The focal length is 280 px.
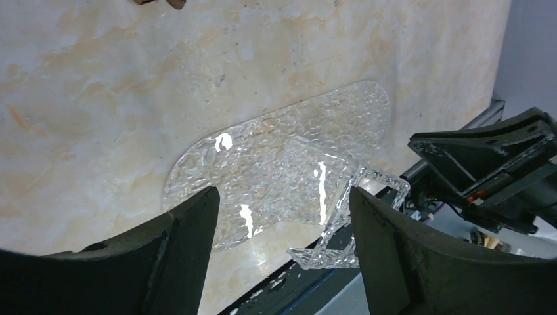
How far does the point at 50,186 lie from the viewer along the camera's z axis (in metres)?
0.175

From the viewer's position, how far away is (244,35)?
22.2 centimetres

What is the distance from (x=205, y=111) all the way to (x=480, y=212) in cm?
42.1

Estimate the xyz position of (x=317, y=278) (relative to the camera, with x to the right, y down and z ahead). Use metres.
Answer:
(0.048, 0.168, 0.393)

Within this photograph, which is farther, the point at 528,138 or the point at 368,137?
the point at 368,137

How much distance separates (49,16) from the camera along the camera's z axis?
15.2cm

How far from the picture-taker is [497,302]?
51 millimetres

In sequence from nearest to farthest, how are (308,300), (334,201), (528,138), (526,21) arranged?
(528,138)
(334,201)
(308,300)
(526,21)

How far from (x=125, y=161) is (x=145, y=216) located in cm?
4.8

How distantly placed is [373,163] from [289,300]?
0.214 metres

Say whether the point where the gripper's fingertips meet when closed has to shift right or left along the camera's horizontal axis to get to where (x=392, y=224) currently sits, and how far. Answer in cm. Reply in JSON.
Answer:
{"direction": "right", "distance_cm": 3.6}

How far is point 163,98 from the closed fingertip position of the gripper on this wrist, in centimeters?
11.6

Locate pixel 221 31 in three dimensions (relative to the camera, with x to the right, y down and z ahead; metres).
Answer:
(-0.046, -0.094, 0.210)

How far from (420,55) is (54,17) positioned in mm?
393

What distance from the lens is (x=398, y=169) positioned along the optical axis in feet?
1.455

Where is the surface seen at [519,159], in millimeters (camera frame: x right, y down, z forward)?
(227, 2, 269)

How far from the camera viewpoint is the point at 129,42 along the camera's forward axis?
17.8 cm

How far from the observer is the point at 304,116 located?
0.286 m

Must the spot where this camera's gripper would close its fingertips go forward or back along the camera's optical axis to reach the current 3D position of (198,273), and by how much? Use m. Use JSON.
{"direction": "back", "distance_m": 0.037}

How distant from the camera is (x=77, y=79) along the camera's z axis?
167mm

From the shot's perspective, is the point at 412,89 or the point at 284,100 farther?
the point at 412,89

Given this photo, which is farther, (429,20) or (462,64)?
(462,64)

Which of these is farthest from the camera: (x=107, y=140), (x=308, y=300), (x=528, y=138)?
(x=308, y=300)

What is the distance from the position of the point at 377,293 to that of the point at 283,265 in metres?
0.254

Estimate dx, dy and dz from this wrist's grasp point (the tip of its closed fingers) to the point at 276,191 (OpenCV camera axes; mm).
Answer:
(-6, 16, 146)

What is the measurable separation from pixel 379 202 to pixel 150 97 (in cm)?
16.4

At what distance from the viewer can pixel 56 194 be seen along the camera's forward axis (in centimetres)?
17.8
